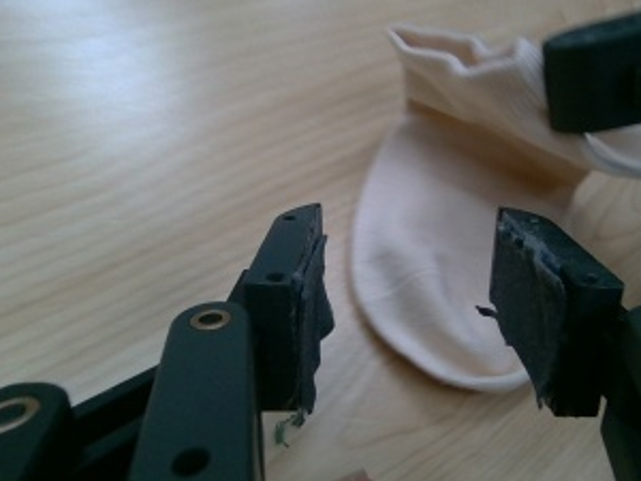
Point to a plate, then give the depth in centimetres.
This photo doesn't show any plate.
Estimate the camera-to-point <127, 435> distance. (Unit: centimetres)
6.7 cm
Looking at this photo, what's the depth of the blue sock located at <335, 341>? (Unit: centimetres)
The camera can't see the blue sock from here.
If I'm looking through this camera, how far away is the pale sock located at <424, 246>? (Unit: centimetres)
15.3 cm
